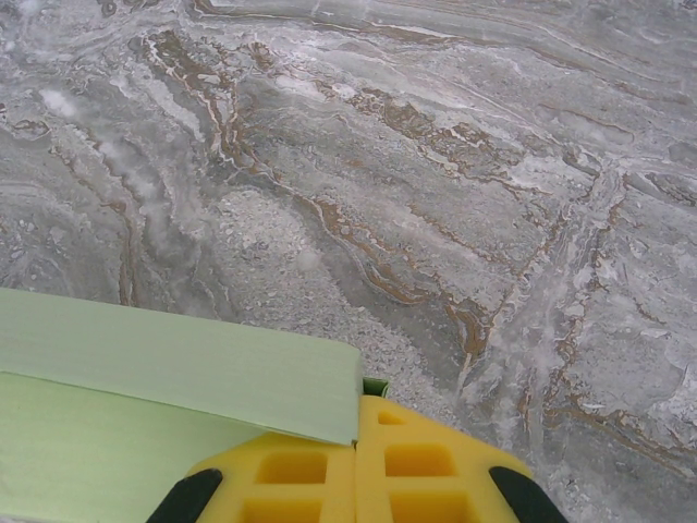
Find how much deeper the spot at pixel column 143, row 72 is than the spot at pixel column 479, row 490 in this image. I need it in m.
0.234
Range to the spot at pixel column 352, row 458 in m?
0.067
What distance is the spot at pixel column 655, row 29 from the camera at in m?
0.355
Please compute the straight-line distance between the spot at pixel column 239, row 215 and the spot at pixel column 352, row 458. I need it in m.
0.197
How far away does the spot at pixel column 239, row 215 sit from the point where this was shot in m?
0.244
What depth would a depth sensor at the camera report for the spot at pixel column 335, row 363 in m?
0.092
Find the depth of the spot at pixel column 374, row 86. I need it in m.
0.301
